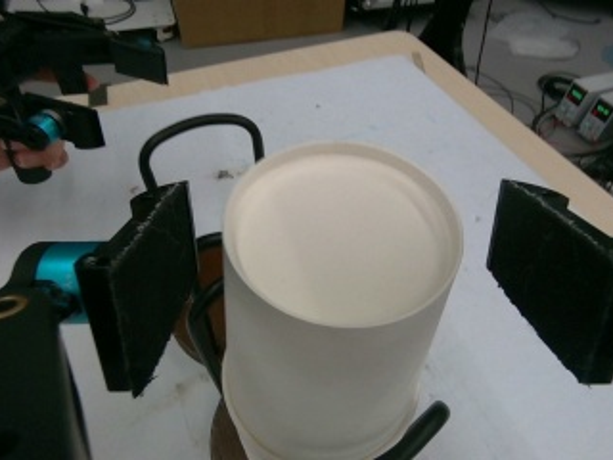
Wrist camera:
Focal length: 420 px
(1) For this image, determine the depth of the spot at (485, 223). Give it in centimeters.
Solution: Around 36.2 cm.
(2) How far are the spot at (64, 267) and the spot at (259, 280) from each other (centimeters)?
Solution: That's roughly 3.7 cm.
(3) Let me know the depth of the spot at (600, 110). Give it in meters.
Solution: Around 1.420 m.
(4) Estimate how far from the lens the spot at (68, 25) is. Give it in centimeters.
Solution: It's 27.2 cm away.
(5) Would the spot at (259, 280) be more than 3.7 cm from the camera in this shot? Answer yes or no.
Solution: yes
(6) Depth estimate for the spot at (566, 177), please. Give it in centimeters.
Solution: The spot at (566, 177) sits about 41.0 cm away.
